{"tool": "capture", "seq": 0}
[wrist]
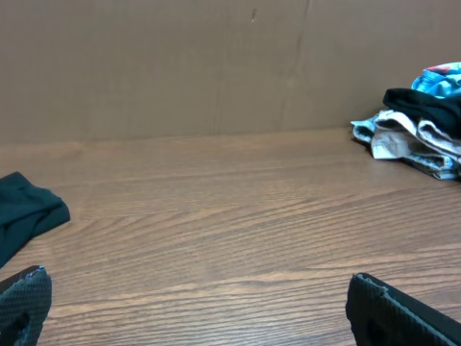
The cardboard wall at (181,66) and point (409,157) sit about 0.439 m from each other.
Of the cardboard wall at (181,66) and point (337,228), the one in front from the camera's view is point (337,228).
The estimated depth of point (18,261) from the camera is 0.306 m.
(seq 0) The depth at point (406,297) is 0.079 m.
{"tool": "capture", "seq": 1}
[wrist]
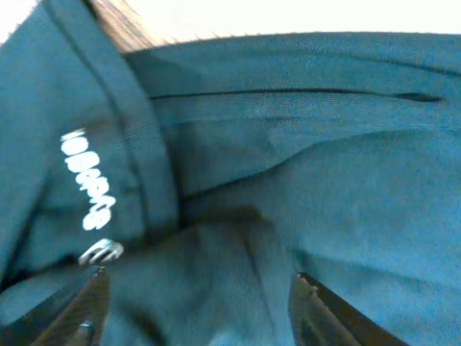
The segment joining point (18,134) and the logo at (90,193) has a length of 0.045 m.
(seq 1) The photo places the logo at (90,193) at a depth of 0.144 m.
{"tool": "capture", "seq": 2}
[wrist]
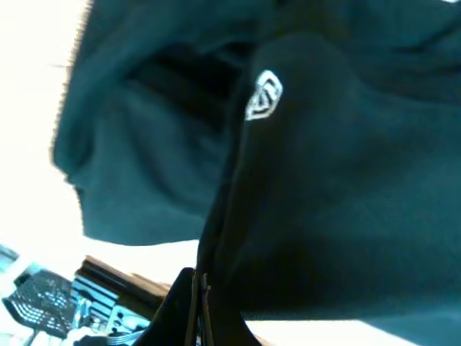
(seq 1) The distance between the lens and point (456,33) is 0.164 m.
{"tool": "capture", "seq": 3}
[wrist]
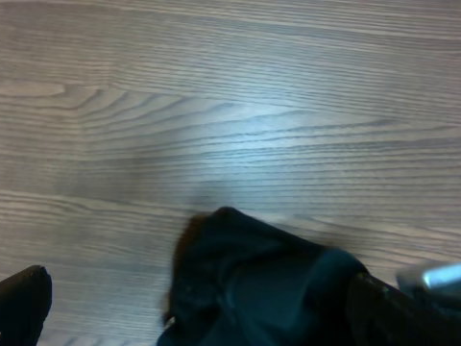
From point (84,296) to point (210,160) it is 0.211 m.
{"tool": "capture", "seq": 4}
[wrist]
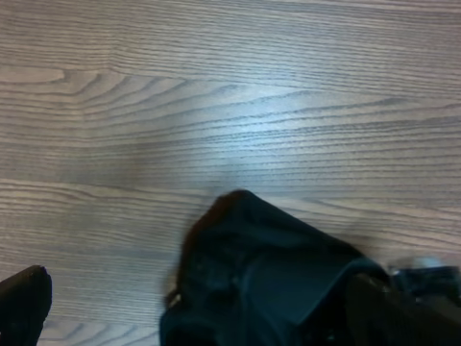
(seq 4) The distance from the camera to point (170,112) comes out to 0.337 m.
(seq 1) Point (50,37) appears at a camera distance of 0.135 m.
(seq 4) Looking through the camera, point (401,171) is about 0.374 m away.
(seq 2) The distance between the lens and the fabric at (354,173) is 0.154 m.
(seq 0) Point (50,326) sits 0.249 m from the camera.
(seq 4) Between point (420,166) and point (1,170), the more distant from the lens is point (420,166).
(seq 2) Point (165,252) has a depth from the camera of 0.277 m.
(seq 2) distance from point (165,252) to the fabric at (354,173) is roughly 0.184 m
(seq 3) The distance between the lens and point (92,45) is 0.330 m.
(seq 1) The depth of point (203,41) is 0.155 m.
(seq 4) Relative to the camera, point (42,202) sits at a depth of 0.328 m.
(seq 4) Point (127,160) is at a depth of 0.336 m.
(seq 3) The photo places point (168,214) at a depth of 0.349 m.
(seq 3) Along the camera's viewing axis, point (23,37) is 0.321 m out.
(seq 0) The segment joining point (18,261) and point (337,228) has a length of 0.373 m.
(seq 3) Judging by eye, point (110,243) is 0.342 m from the camera.
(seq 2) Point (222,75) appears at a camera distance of 0.160 m.
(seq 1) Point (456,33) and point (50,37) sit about 0.196 m from each other.
